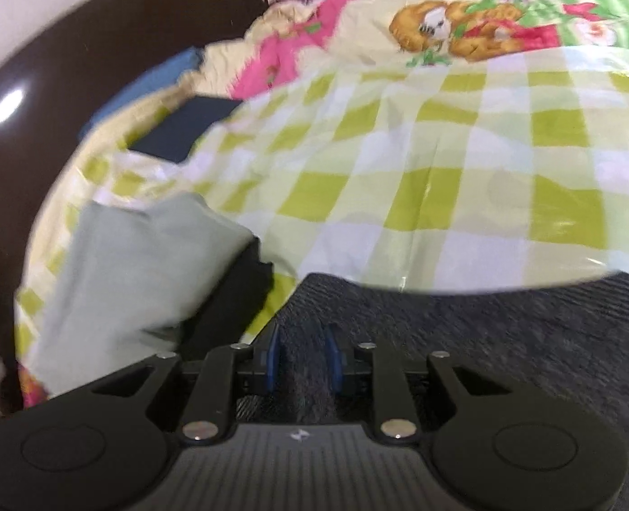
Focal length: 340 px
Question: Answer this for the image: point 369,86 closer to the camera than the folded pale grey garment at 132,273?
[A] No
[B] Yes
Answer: [A] No

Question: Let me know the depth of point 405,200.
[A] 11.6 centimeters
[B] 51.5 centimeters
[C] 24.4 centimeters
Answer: [C] 24.4 centimeters

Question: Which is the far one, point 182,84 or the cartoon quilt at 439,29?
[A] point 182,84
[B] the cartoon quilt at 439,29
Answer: [A] point 182,84

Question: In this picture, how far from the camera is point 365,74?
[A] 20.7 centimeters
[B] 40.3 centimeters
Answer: [B] 40.3 centimeters

